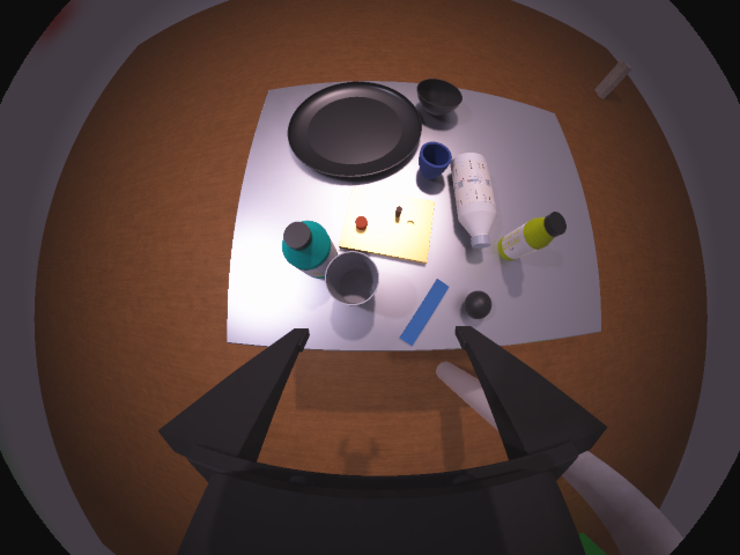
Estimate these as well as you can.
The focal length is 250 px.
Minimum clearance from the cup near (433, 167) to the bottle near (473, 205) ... 0.6 cm
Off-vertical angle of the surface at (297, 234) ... 90°
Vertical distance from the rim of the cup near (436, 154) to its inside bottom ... 4.9 cm
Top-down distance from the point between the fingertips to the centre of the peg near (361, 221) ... 14.3 cm
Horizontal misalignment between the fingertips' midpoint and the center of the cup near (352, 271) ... 5.6 cm
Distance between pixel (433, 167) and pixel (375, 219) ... 12.0 cm
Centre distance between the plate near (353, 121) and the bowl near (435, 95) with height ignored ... 17.3 cm
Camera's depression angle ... 82°
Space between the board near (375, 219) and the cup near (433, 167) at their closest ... 4.2 cm
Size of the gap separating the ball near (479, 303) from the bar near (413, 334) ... 3.1 cm
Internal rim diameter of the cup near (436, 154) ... 4.3 cm
